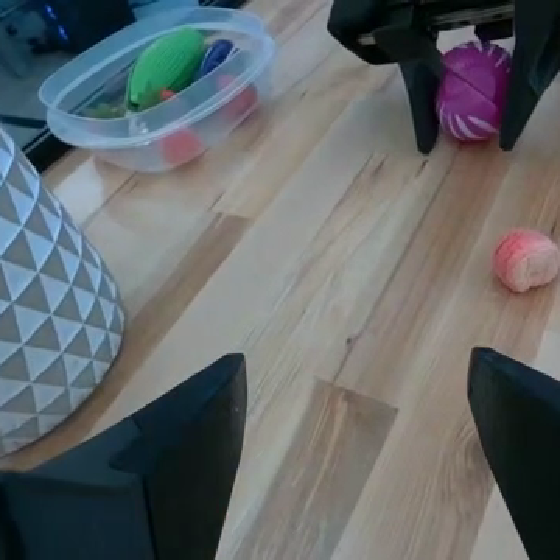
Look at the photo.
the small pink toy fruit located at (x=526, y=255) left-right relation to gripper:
right
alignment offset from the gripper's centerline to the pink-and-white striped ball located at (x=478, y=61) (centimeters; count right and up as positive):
(8.7, 7.8)
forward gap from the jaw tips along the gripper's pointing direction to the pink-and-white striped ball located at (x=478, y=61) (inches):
8.6
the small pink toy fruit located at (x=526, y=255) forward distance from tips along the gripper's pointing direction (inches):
4.6
